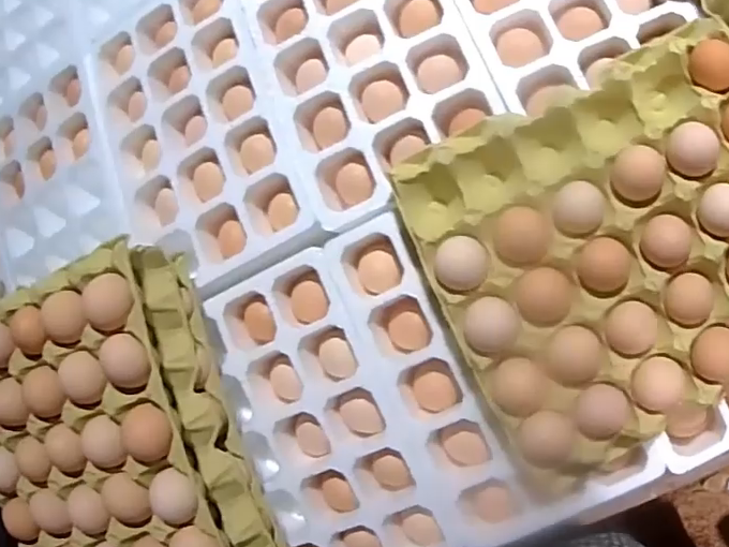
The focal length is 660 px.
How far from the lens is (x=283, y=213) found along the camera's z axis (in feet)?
1.937

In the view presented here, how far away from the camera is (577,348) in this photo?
450 mm

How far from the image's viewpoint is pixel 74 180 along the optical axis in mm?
627

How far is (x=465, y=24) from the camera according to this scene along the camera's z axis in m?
0.520

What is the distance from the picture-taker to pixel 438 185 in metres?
0.509

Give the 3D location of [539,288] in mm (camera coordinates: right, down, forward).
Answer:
(128, 12, 471)

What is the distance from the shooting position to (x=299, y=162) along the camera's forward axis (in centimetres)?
55.5

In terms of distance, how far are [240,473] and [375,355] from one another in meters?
0.153

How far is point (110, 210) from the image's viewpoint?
628 mm

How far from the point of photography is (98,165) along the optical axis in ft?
2.037

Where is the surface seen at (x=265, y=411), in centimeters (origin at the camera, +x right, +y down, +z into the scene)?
(-9.1, 12.2, 57.4)

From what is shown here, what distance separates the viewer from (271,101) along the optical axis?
1.853 feet

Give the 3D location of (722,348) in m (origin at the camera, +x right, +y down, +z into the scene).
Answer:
(0.260, 0.061, 0.431)

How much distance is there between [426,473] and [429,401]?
0.063 m
